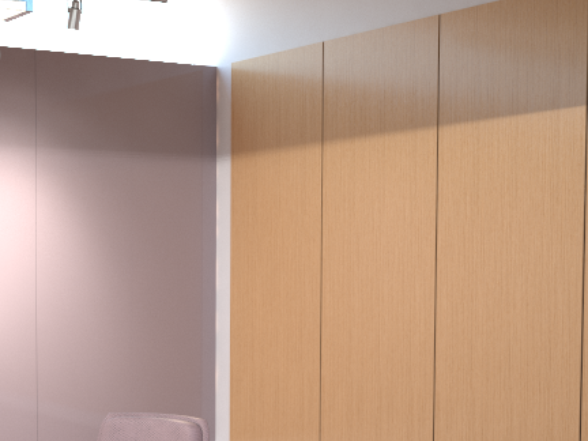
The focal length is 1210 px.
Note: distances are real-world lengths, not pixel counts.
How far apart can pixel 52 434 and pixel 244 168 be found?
8.01 ft

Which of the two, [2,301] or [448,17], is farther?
[2,301]

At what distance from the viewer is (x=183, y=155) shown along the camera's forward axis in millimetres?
9237

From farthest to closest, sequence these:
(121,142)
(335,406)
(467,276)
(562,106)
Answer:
(121,142)
(335,406)
(467,276)
(562,106)

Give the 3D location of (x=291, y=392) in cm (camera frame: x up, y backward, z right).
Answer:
(-123, -862, -1)

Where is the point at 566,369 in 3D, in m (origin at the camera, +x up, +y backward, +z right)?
(-0.82, -6.76, 1.47)

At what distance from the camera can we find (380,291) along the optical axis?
7.93m

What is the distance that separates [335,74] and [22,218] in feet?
7.79

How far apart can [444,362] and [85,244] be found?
2799mm

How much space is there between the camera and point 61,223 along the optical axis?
8574 millimetres

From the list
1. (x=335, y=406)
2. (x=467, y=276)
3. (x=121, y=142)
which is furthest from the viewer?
(x=121, y=142)

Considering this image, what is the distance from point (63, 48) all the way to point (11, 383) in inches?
99.9

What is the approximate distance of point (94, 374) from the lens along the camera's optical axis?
8.71m

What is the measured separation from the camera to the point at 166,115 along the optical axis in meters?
9.15

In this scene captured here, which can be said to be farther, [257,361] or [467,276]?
[257,361]

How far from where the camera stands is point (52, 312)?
335 inches

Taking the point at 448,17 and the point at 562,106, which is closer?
the point at 562,106

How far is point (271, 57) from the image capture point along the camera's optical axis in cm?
889

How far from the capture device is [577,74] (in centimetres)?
678

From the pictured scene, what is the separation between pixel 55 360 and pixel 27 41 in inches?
92.2

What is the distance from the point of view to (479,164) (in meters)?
7.29

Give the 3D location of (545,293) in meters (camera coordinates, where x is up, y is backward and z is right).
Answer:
(-0.41, -6.89, 1.37)

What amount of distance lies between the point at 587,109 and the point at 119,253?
143 inches
